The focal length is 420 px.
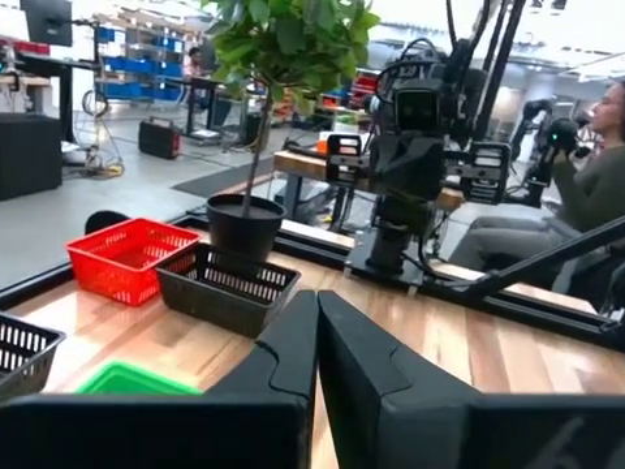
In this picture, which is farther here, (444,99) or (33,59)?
(33,59)

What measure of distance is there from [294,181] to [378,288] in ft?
4.084

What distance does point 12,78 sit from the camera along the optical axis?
3023mm

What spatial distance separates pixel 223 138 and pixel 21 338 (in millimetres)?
5541

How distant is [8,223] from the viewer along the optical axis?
2505 mm

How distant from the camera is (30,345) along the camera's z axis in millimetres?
360

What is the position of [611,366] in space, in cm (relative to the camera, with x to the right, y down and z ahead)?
(41.7, 18.5, 61.2)

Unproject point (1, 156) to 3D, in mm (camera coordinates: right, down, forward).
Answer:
(-2122, -531, 2721)

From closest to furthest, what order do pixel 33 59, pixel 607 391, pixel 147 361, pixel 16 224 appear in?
pixel 147 361 → pixel 607 391 → pixel 16 224 → pixel 33 59

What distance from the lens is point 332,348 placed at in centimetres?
8.2

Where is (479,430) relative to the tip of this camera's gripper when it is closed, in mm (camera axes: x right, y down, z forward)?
(12, -3, -73)

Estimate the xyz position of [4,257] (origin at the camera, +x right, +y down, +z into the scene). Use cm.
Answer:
(-164.9, 12.1, 213.0)

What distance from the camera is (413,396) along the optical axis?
5.7cm

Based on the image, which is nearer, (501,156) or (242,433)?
(242,433)

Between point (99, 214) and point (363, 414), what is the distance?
0.701 meters

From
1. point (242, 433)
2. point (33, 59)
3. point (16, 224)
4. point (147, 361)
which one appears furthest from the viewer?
point (33, 59)

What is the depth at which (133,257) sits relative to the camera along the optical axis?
24.81 inches

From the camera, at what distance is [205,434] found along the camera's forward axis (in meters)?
0.033

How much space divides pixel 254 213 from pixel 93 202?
2932mm

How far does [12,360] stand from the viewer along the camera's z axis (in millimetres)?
363

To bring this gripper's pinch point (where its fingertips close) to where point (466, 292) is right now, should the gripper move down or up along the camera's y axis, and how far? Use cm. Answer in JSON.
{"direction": "down", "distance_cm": 7.5}

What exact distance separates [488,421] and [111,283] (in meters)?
0.540

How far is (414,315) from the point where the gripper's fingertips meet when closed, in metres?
0.562

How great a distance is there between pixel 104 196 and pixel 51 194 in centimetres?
38.3

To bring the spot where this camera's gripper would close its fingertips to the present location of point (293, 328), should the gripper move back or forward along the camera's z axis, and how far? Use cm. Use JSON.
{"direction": "back", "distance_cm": 3.0}

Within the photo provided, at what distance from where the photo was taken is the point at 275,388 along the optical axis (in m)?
0.058

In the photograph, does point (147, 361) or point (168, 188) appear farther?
point (168, 188)
